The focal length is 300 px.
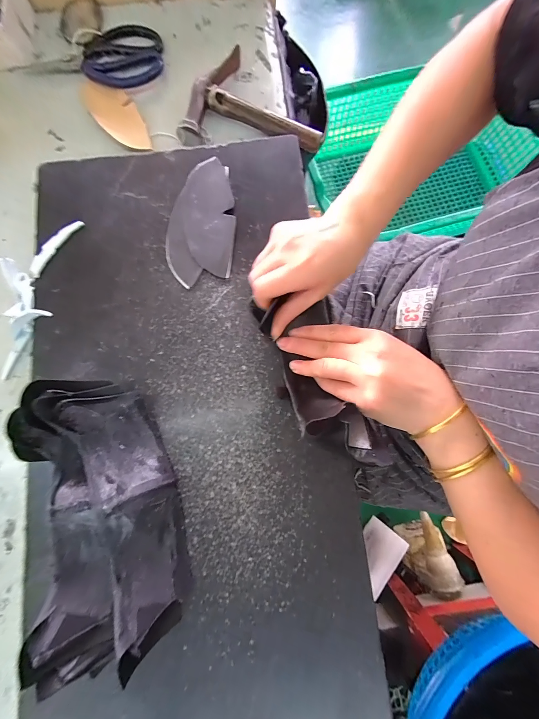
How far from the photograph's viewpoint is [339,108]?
2.122 ft

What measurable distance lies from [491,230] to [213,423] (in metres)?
0.27

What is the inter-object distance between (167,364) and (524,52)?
35.9cm

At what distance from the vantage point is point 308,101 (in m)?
0.48

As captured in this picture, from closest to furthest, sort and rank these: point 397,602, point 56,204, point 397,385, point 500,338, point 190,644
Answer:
point 500,338
point 397,385
point 190,644
point 56,204
point 397,602

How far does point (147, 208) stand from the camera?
0.33 meters

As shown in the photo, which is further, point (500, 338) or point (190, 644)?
point (190, 644)

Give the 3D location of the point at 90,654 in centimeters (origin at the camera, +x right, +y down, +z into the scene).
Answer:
(-13.0, 21.4, 21.6)

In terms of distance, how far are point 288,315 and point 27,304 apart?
26.8cm

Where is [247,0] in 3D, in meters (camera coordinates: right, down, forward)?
(-0.031, -0.513, 0.425)

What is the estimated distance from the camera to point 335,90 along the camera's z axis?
605 millimetres

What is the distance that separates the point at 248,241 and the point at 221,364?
0.14 metres

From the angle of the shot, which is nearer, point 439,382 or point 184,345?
point 439,382

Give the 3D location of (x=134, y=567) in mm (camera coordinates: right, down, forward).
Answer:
(-106, 163, 233)

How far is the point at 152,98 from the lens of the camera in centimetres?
38.9

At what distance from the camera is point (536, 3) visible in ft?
0.60

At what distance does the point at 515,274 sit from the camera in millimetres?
183

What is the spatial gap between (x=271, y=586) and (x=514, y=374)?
248 millimetres

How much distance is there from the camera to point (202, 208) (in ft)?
1.05

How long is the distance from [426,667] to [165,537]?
0.56 metres

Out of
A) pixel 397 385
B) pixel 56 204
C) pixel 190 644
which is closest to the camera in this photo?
pixel 397 385

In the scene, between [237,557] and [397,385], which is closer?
[397,385]

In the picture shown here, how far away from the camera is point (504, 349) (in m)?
0.18
